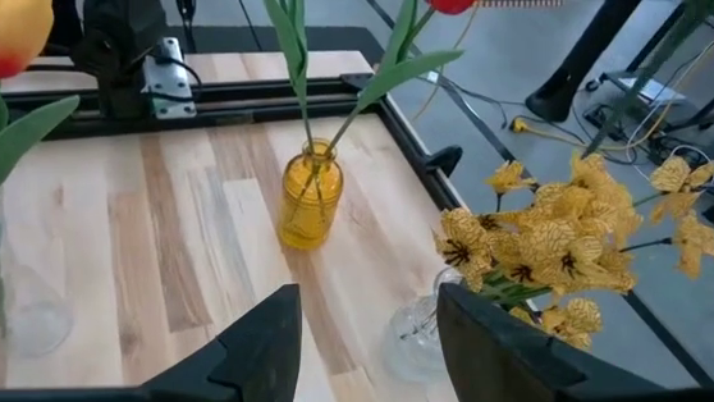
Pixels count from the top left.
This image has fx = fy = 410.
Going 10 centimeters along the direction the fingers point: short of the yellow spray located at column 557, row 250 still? No
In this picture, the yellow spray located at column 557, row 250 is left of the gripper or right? From what I can see, right.
